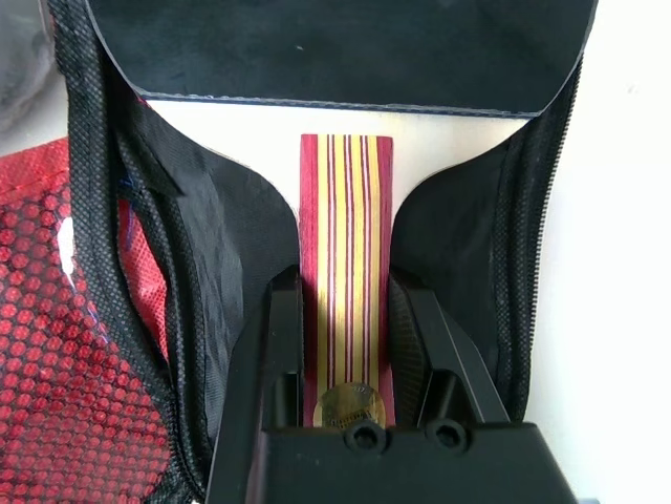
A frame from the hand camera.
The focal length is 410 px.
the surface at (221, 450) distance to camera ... 2.6 in.
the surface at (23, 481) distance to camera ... 5.3 in.
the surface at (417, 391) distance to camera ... 3.8 in.
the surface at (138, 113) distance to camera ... 5.0 in.
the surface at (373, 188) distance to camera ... 4.6 in.
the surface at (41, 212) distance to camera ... 5.1 in.
